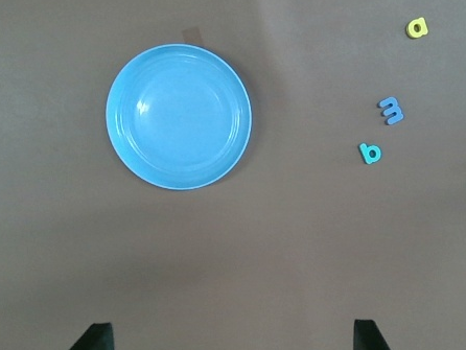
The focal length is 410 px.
**Question:** Distance from the jaw tips to the blue plate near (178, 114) along the approach axis?
**Answer:** 42 centimeters.

**Question:** how far left right up down to get on the blue plate
**Answer:** 11 centimeters left; 11 centimeters up.

